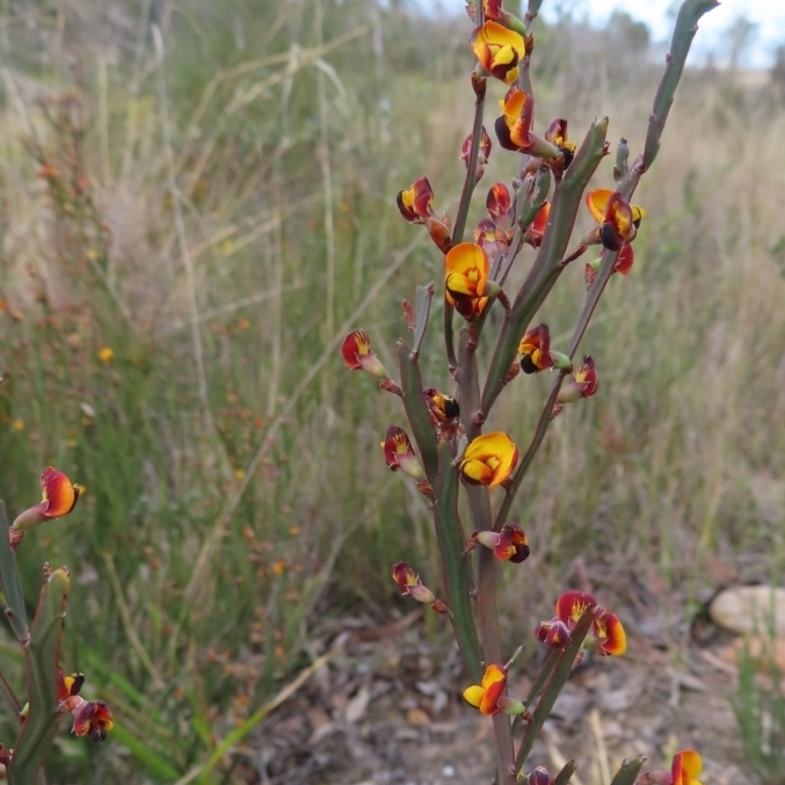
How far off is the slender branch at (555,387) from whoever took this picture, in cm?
24.5
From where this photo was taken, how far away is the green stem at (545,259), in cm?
23.1
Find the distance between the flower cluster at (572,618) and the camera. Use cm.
25.5
